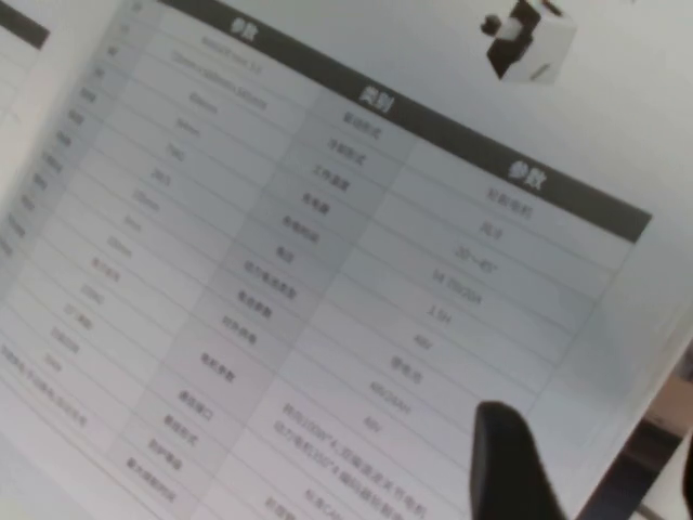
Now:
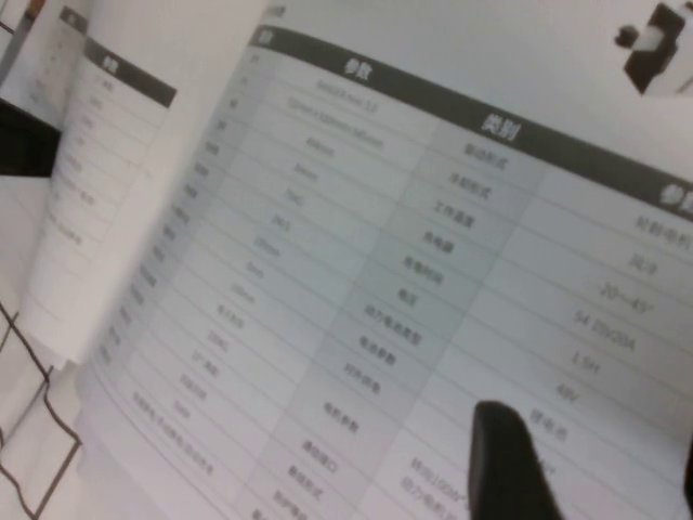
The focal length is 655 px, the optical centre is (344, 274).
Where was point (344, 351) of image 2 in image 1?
[223, 304]
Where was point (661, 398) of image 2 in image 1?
[500, 346]
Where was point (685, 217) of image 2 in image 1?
[528, 190]
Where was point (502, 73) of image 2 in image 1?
[380, 47]
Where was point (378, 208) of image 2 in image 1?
[260, 168]
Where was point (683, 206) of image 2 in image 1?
[527, 180]
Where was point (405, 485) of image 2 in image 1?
[277, 428]
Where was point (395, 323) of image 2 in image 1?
[273, 279]
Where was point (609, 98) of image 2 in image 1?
[471, 79]
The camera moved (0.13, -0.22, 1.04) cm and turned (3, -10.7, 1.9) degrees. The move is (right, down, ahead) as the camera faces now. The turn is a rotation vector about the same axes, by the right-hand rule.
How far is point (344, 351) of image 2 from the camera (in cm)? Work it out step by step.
In image 1: (223, 304)
Lens distortion: small
Corrected for the turn = (223, 304) rotated by (-3, 10.7, -1.9) degrees = (348, 340)
Shift in y = 340 - 351 = -11 px
Pixels from centre = 340 - 274 = 66 px
Depth = (focal length * move down - pixels from centre * move ahead) / shift = (655 * (-0.22) - 66 * 1.04) / (-11) = (-144.1 - 68.64) / (-11) = -212.74 / (-11) = 19.3 cm
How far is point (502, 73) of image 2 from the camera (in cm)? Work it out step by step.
In image 1: (380, 47)
Lens distortion: small
Corrected for the turn = (380, 47) rotated by (-3, 10.7, -1.9) degrees = (497, 76)
Shift in x = 497 - 502 = -5 px, too small to triangulate
Depth by eye: about 18.2 cm
